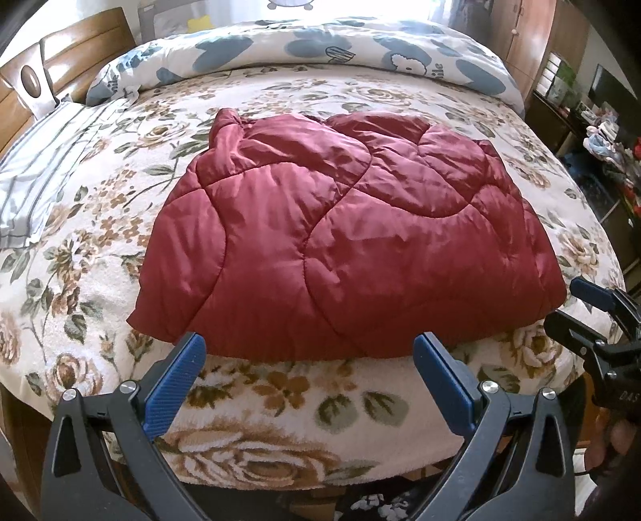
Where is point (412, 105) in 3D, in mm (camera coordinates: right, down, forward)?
(279, -424, 525)

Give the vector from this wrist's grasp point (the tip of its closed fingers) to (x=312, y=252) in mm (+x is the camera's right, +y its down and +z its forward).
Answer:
(3, -43, 52)

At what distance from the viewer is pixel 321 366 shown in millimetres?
219

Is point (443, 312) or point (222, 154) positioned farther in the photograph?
point (222, 154)

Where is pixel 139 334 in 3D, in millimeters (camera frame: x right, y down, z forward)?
(-192, 82, 226)

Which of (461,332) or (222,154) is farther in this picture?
(222,154)

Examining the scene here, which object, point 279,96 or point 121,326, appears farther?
point 279,96

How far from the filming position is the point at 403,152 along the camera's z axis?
23.7 cm

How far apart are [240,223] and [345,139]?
0.513 feet

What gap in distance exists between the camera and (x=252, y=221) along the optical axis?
0.190m

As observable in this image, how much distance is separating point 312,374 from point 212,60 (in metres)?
0.961

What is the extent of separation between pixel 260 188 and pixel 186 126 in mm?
421

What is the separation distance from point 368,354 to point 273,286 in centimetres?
9.5

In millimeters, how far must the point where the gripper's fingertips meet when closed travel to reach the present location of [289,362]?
110

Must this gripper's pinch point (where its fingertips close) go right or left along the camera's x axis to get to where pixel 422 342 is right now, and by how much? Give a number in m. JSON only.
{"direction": "right", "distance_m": 0.051}

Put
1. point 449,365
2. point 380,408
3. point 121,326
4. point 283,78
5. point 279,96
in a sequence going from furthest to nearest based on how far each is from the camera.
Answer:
point 283,78
point 279,96
point 121,326
point 380,408
point 449,365

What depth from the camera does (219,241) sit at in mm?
184

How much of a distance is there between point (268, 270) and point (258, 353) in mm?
66

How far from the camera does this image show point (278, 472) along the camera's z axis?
17.7cm

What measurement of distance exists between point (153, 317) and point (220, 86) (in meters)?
0.726

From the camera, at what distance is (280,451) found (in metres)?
0.180

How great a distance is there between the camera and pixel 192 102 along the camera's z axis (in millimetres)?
525

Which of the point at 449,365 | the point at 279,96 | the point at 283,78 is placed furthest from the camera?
the point at 283,78

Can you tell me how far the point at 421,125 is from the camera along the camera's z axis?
0.921 feet

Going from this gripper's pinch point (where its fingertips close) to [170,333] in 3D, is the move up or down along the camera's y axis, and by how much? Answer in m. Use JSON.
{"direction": "down", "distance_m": 0.022}

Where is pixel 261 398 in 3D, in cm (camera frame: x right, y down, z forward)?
(-4.3, 12.5, 20.0)

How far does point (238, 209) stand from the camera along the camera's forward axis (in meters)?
0.197
